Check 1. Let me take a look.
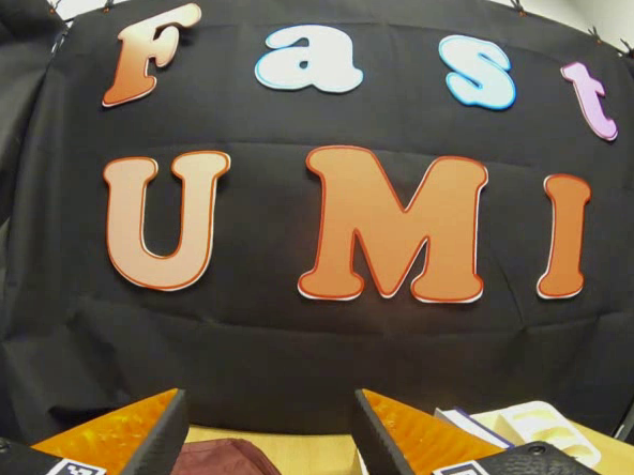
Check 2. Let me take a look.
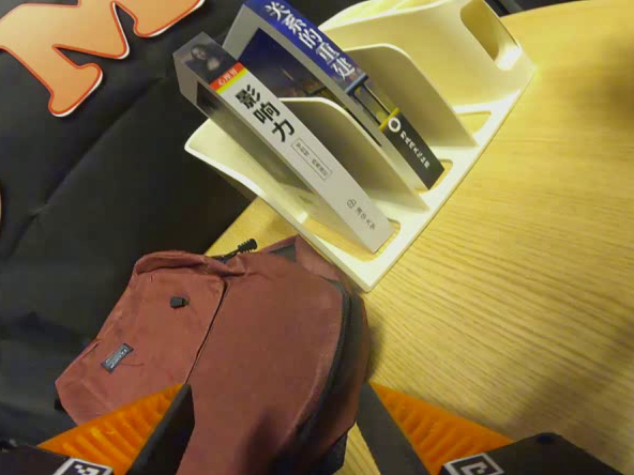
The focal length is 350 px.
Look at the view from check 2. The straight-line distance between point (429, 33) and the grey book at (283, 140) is 215 millimetres.
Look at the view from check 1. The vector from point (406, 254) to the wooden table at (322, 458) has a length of 523 millimetres.
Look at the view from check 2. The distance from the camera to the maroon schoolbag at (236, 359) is 245 millimetres.
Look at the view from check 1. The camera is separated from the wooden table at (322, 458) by 590 millimetres.
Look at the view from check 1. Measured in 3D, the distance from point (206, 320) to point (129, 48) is 869 millimetres.
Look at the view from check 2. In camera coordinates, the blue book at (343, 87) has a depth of 258 millimetres.
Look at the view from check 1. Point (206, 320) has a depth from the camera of 674 millimetres.
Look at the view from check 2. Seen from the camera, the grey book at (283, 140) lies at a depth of 251 millimetres.
